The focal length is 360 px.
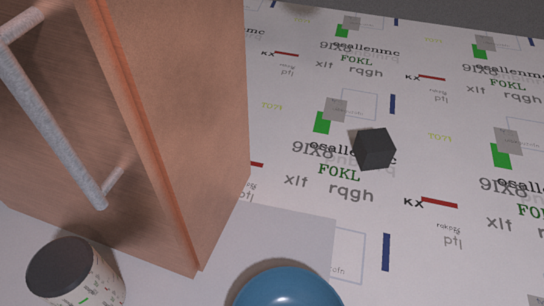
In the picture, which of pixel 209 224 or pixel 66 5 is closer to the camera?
pixel 66 5

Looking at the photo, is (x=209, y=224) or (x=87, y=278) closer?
(x=87, y=278)

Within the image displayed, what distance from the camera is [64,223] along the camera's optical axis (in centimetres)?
49.6

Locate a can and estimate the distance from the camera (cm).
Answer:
(73,275), 36.1 cm

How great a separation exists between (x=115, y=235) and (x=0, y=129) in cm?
18.7

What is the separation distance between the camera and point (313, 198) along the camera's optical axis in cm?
56.7

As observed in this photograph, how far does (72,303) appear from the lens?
0.373 m

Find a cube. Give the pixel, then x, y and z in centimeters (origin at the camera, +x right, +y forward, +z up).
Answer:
(373,149), at (16.2, 57.0, 0.6)

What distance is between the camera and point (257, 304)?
0.451 m

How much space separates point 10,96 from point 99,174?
0.302 ft

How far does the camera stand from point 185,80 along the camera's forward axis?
11.48 inches

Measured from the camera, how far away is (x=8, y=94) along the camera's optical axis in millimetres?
270

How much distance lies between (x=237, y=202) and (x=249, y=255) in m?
0.089

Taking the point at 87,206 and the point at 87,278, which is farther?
the point at 87,206

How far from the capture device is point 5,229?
1.710 ft

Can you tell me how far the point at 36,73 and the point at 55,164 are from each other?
0.448 ft

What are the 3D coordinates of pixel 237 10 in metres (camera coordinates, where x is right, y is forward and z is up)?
(-0.034, 0.352, 0.141)

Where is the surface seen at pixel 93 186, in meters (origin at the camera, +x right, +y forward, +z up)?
(-0.133, 0.266, -0.025)

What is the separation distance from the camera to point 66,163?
0.780ft
